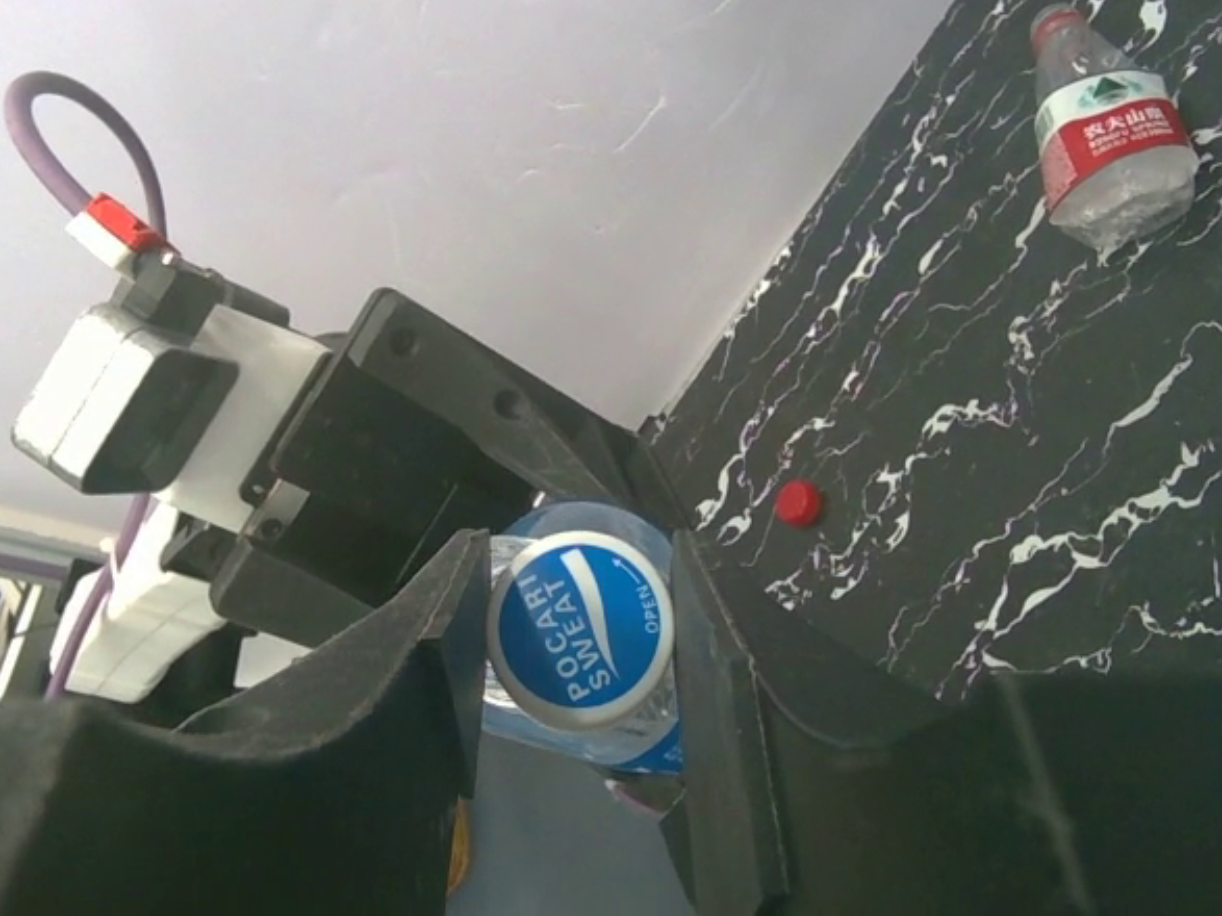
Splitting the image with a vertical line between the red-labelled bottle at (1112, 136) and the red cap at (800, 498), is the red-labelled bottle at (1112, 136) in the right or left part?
right
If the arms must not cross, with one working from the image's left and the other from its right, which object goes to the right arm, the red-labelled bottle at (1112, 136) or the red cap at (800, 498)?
the red-labelled bottle
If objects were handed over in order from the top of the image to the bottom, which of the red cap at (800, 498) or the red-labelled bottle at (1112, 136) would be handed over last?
the red cap
